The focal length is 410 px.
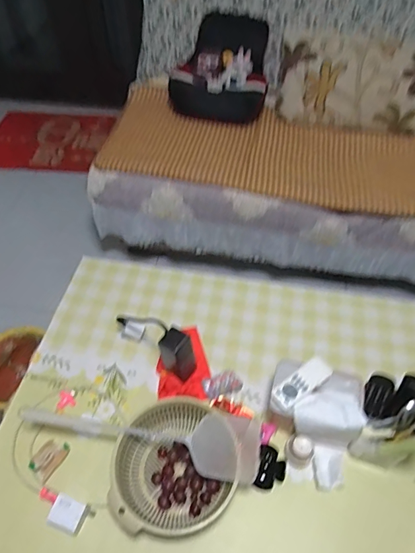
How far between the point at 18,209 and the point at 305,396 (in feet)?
5.396

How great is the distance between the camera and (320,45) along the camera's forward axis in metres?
1.590

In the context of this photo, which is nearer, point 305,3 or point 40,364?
point 40,364

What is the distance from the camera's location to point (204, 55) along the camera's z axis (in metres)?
1.668

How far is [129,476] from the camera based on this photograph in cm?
76.4

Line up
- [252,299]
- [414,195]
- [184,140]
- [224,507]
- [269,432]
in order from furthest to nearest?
[184,140] → [414,195] → [252,299] → [269,432] → [224,507]

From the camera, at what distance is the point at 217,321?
99.4 centimetres

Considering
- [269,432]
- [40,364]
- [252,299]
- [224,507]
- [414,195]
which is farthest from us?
[414,195]

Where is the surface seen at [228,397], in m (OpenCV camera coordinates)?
(0.045, 0.257, 0.871)

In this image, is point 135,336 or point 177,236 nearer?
point 135,336

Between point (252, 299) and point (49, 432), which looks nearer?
point (49, 432)

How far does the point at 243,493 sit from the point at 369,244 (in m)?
0.983

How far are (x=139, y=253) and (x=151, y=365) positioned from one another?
2.985 ft

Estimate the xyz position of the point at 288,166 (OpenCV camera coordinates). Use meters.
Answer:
(0.300, -0.407, 1.523)

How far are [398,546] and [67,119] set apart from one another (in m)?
2.507

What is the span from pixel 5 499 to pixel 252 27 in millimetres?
1749

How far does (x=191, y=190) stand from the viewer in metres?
1.423

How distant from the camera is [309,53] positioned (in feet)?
5.201

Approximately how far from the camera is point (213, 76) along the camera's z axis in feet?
5.397

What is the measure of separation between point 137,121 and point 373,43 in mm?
964

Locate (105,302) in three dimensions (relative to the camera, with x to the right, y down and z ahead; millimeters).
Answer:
(-258, 66, 1038)

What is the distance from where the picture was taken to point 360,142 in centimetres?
160.7

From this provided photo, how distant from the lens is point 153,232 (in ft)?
5.058
